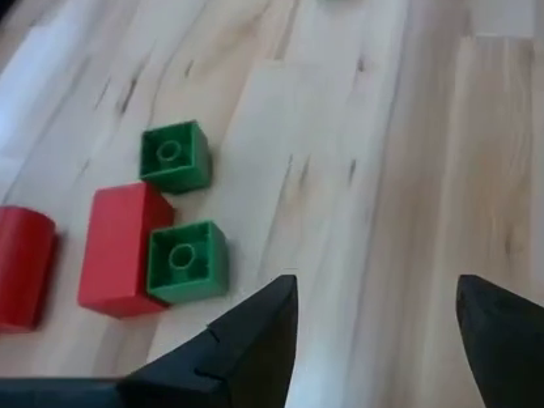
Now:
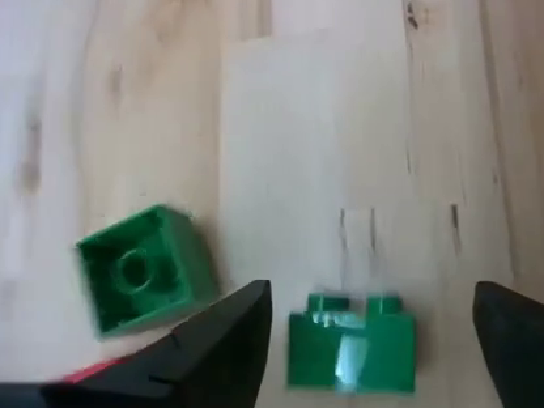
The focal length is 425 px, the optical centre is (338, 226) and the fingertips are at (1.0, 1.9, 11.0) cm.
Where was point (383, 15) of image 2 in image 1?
[347, 60]
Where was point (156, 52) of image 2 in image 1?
[215, 57]
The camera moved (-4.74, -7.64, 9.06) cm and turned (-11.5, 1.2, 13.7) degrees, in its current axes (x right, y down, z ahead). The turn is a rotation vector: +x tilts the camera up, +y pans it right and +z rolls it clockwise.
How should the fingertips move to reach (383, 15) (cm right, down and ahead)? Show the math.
Same point in image 1: (347, 60)
Lens distortion: small
With the camera's turn undone = (347, 60) rotated by (11.5, -1.2, -13.7) degrees = (284, -43)
Disparity in x = 284 - 383 = -99 px
Pixels from centre = 284 - 338 = -54 px
Depth = (focal length * move right - pixels from centre * move ahead) / disparity = (425 * (-4.74) - (-54) * 9.06) / (-99) = (-2014.5 - (-489.24)) / (-99) = -1525.26 / (-99) = 15.4 cm
Right of the camera = (x - centre x) * depth / focal length = (383 - 338) * 15.4 / 425 = 1.6 cm
Down from the camera = (y - centre y) * depth / focal length = (15 - 226) * 15.4 / 425 = -7.6 cm
Offset = (right, down, depth) - fingertips = (1.6, -7.6, 15.4) - (1.0, 1.9, 11.0) = (0.6, -9.5, 4.4) cm
Between the fingers? no
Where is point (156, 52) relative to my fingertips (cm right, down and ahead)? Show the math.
Same point in image 1: (215, 57)
Lens distortion: small
With the camera's turn undone = (215, 57) rotated by (11.5, -1.2, -13.7) degrees = (141, -12)
Disparity in y = -12 - 52 = -64 px
Pixels from centre = -12 - 226 = -238 px
Depth = (focal length * move down - pixels from centre * move ahead) / disparity = (425 * (-7.64) - (-238) * 9.06) / (-64) = (-3247 - (-2156.28)) / (-64) = -1090.72 / (-64) = 17.0 cm
Right of the camera = (x - centre x) * depth / focal length = (156 - 338) * 17.0 / 425 = -7.3 cm
Down from the camera = (y - centre y) * depth / focal length = (52 - 226) * 17.0 / 425 = -7.0 cm
Offset = (right, down, depth) - fingertips = (-7.3, -7.0, 17.0) - (1.0, 1.9, 11.0) = (-8.3, -8.9, 6.0) cm
Between the fingers? no
